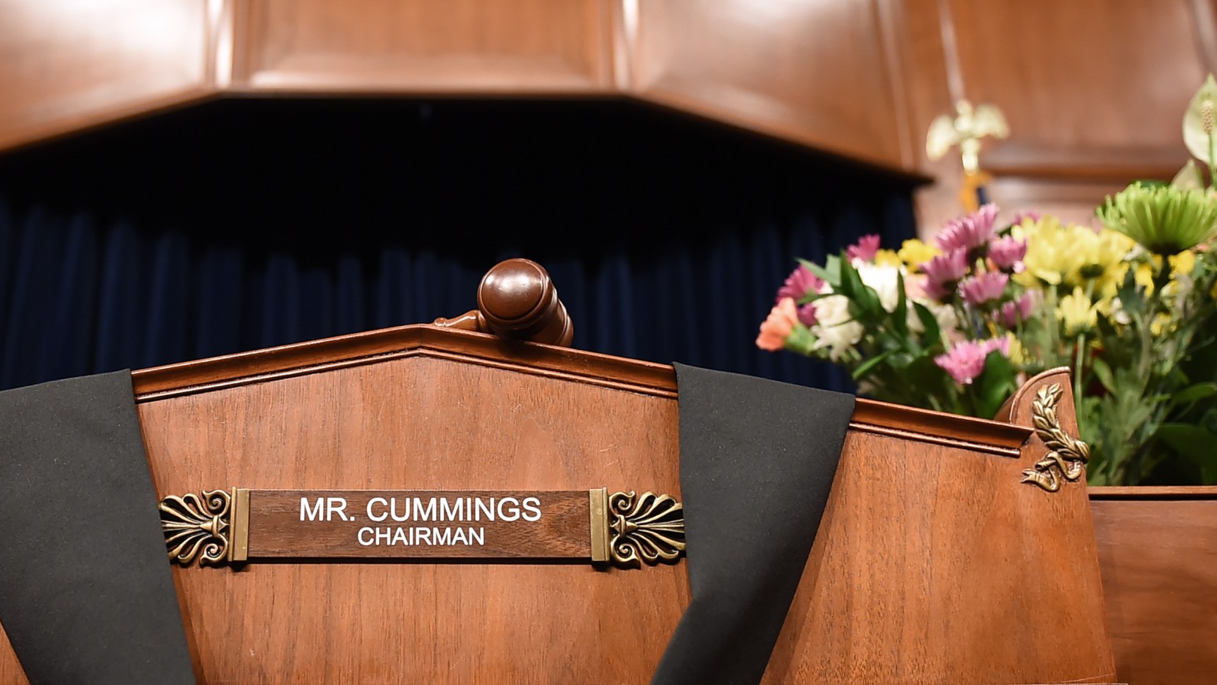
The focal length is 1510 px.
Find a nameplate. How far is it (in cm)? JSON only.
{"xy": [420, 527], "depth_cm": 125.2}
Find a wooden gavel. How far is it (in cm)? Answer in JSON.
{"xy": [516, 306], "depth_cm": 128.6}
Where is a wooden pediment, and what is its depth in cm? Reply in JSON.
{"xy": [432, 638], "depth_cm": 123.3}
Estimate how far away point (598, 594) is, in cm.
124.4
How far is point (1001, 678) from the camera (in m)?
1.243
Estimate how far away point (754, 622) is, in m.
1.206
